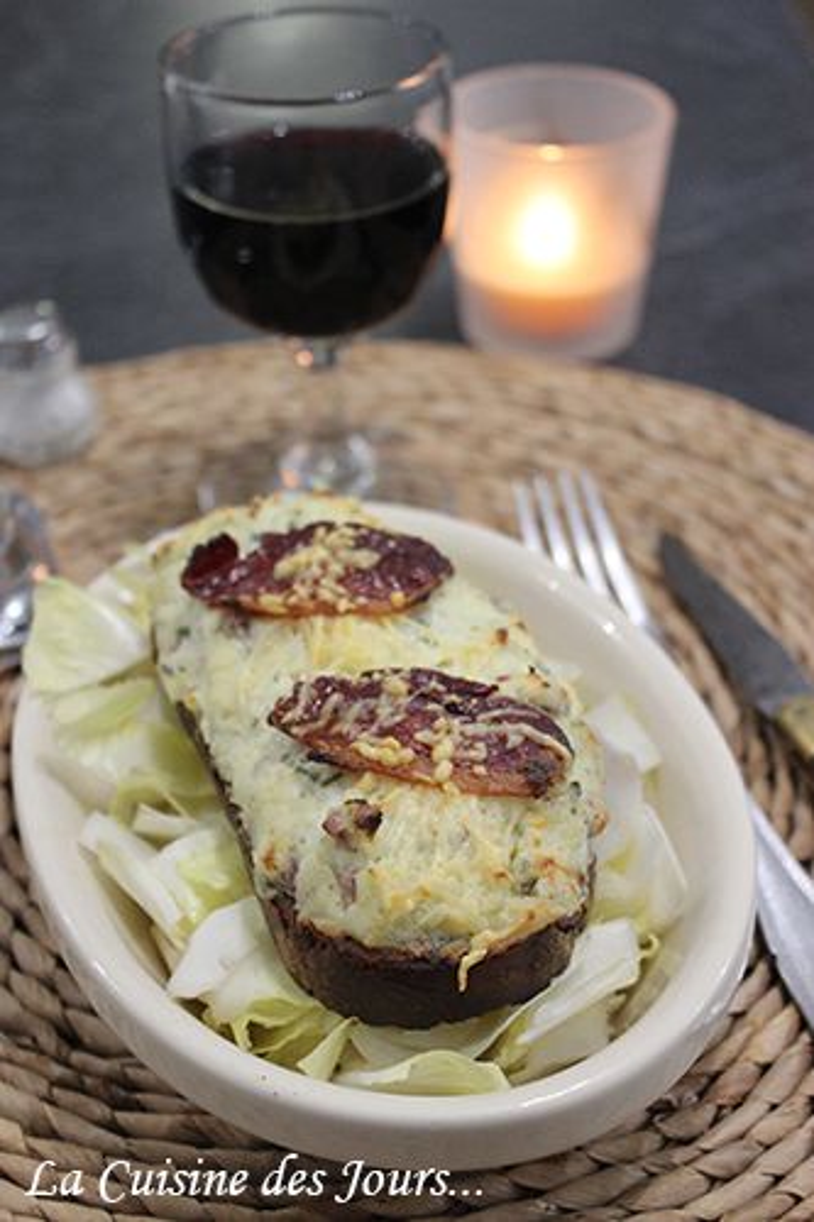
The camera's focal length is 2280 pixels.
How far into the scene is the toasted bread slice, counting from the camera? A rough figure will do. Answer: 17 inches
what depth is the spot at x=174, y=885 at
A rough figure will do. Answer: 19 inches
What distance is the spot at x=147, y=915 from the camera at? A rough figure will do. Answer: 19 inches
Tell me how far into the scene the spot at x=240, y=546 sits, measured from the camera. A rough figure will do. Answer: 21 inches
Need to know if the red wine is further from the camera than the white oval plate. (yes/no) Answer: yes
How far is the toasted bread slice at x=385, y=834 from the glass candle holder at x=556, y=206? A rough figure will do. Answer: 14 inches
Compute the depth of the glass candle holder in camera coordinates. A rough figure will do. Answer: 29 inches
From where this photo was taken, how far away is the spot at x=282, y=377? A rough figure will do. Answer: 29 inches
